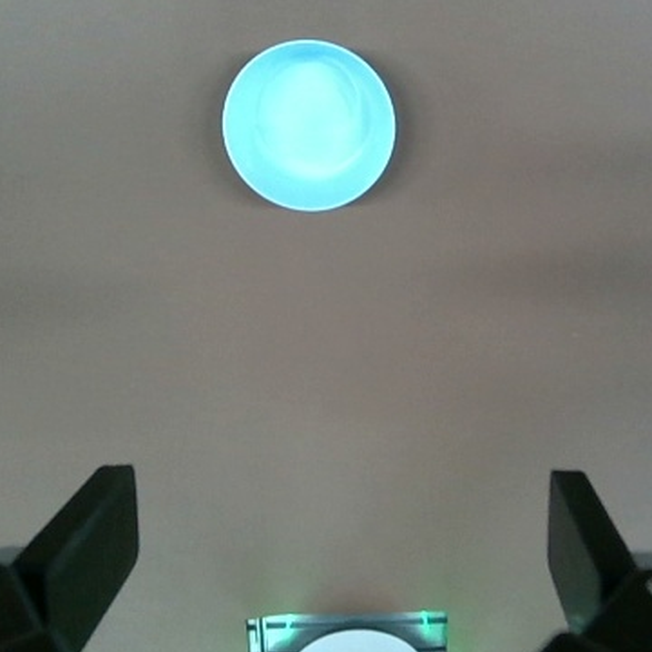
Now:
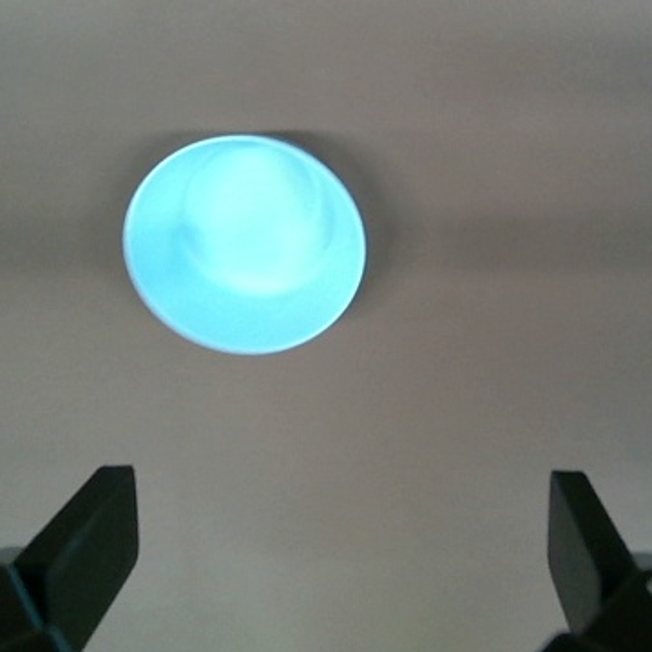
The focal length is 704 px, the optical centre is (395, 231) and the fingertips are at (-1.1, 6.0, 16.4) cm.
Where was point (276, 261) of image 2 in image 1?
[323, 151]
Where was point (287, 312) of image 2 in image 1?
[333, 187]
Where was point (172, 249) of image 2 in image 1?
[250, 136]
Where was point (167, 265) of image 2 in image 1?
[246, 148]
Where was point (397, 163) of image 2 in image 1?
[416, 73]
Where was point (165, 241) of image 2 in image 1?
[246, 129]
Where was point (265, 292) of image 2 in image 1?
[313, 175]
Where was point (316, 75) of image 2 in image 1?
[355, 5]
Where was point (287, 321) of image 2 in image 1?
[334, 192]
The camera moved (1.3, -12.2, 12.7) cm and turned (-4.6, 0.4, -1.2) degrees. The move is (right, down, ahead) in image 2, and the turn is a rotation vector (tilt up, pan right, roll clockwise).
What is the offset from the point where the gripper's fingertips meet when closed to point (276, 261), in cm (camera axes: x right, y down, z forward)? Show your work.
Same point in image 1: (323, 151)
Lens distortion: small
With the camera's turn undone = (323, 151) rotated by (4.6, -0.4, 1.2) degrees = (319, 91)
Disparity in y = 91 - 261 = -170 px
Pixels from centre = 91 - 231 = -140 px
Depth = (focal length · move down - pixels from centre · move ahead) / disparity = (704 · (-12.2) - (-140) · 12.7) / (-170) = (-8588.8 - (-1778)) / (-170) = -6810.8 / (-170) = 40.1 cm
Right of the camera = (x - centre x) · depth / focal length = (276 - 395) · 40.1 / 704 = -6.8 cm
Down from the camera = (y - centre y) · depth / focal length = (261 - 231) · 40.1 / 704 = 1.7 cm
From the fingertips = (right, down, depth) - fingertips = (-6.8, 1.7, 40.1) - (-1.1, 6.0, 16.4) = (-5.7, -4.3, 23.7) cm
Is that point where the fingertips would close? no
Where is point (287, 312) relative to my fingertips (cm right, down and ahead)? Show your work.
Same point in image 1: (333, 187)
Lens distortion: small
With the camera's turn undone = (333, 187) rotated by (4.6, -0.4, 1.2) degrees = (329, 128)
Disparity in y = 128 - 312 = -184 px
Pixels from centre = 128 - 231 = -103 px
Depth = (focal length · move down - pixels from centre · move ahead) / disparity = (704 · (-12.2) - (-103) · 12.7) / (-184) = (-8588.8 - (-1308.1)) / (-184) = -7280.7 / (-184) = 39.6 cm
Right of the camera = (x - centre x) · depth / focal length = (287 - 395) · 39.6 / 704 = -6.1 cm
Down from the camera = (y - centre y) · depth / focal length = (312 - 231) · 39.6 / 704 = 4.6 cm
From the fingertips = (right, down, depth) - fingertips = (-6.1, 4.6, 39.6) - (-1.1, 6.0, 16.4) = (-5.0, -1.4, 23.2) cm
Is that point where the fingertips would close? no
